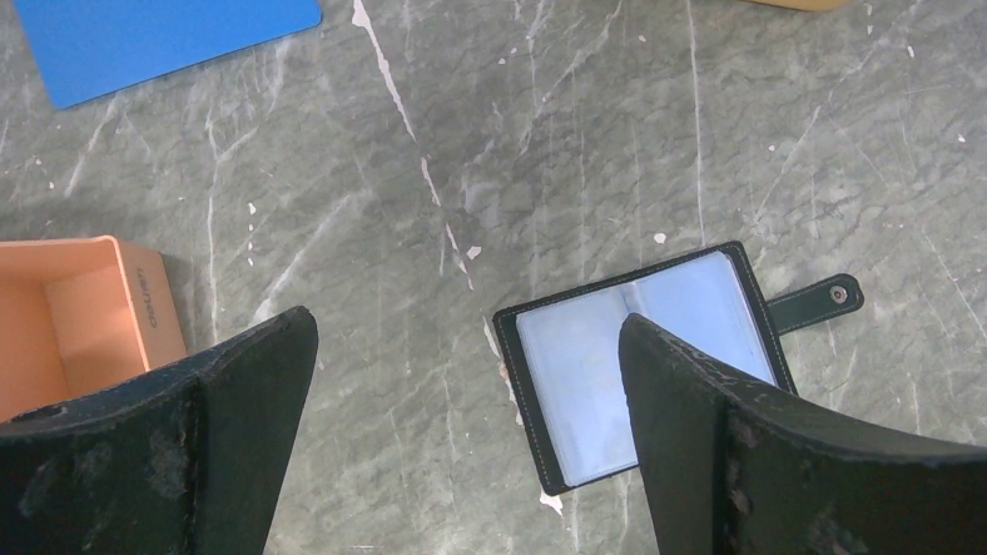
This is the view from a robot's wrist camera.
Say whether the orange tray near (67, 310) is less than 53 cm from the pincer tips. Answer yes or no.

yes

left or right for the wallet

right

How much does the wrist need to advance for the fingertips to be even with the wallet in centimetres?

~10.2 cm

